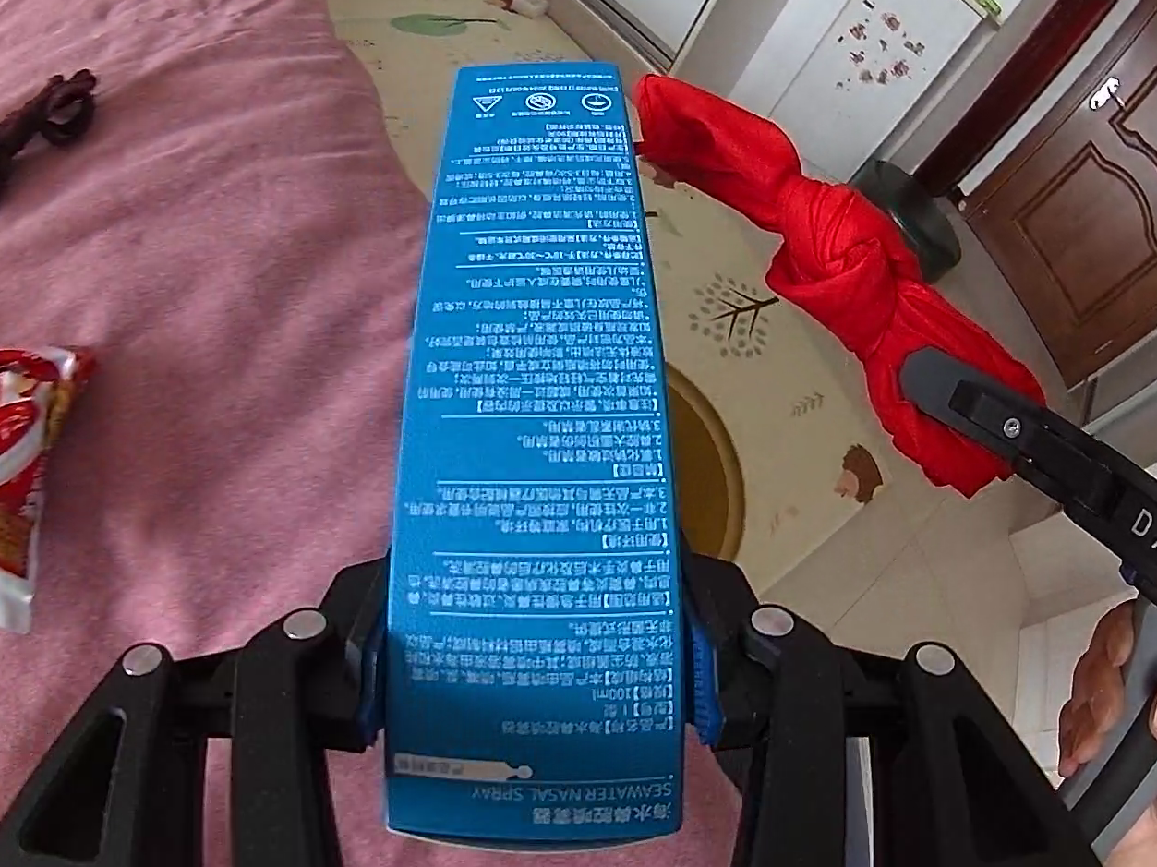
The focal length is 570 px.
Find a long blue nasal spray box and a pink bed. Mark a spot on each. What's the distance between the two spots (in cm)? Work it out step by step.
Long blue nasal spray box: pixel (546, 406), depth ≈ 9.3 cm
Pink bed: pixel (149, 277), depth ≈ 17.5 cm
Offset across the image ≈ 15.4 cm
Depth offset = 17.5 − 9.3 = 8.2 cm
Distance = √(offset across the image² + depth offset²) = √(15.4² + 8.2²) = 17.4 cm
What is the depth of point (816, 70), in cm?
108.3
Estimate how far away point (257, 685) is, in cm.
6.1
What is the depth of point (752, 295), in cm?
107.1
